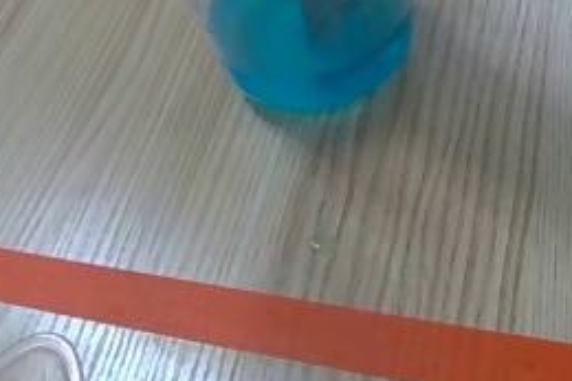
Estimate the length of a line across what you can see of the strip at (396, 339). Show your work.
Actual span ~ 1.8 cm
Endpoints: (389, 377), (401, 317)
Span in the image = sqrt((401 - 389)**2 + (377 - 317)**2) = 61 px
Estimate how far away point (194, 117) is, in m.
0.337
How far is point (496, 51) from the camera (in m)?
0.318
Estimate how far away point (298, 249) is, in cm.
28.6
